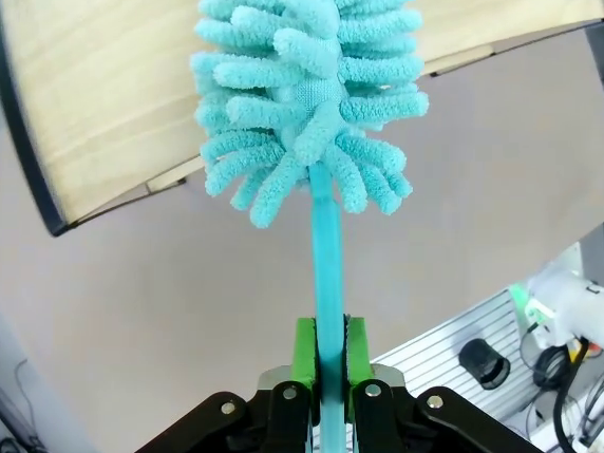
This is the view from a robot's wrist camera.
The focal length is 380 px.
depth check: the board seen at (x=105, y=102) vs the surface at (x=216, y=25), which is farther The board seen at (x=105, y=102) sits farther back.
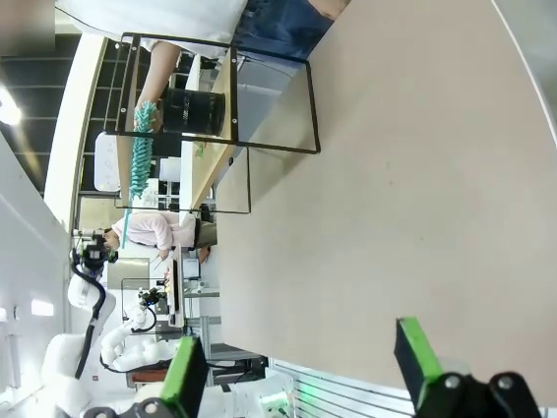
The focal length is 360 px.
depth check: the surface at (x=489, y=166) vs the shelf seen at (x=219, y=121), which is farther The shelf seen at (x=219, y=121) sits farther back.
